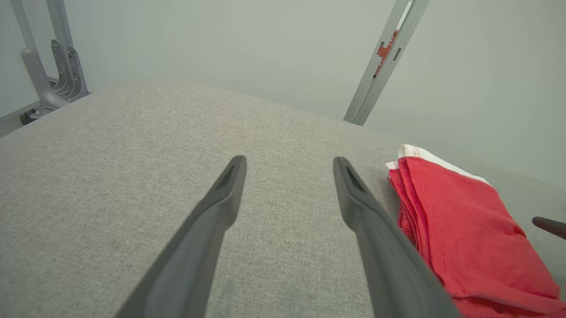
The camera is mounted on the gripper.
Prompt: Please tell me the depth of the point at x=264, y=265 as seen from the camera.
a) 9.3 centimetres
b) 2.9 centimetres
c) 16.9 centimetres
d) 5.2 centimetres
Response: c

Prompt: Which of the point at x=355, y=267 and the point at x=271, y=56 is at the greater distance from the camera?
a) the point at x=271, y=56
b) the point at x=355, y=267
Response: a

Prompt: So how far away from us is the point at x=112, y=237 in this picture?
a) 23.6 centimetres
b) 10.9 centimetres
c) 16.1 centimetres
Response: c

